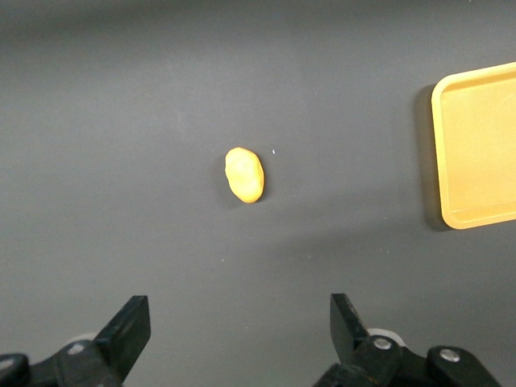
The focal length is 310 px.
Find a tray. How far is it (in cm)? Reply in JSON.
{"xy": [473, 102], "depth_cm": 52.6}
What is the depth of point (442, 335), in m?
0.61
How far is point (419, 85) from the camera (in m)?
0.53
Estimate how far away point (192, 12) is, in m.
0.51
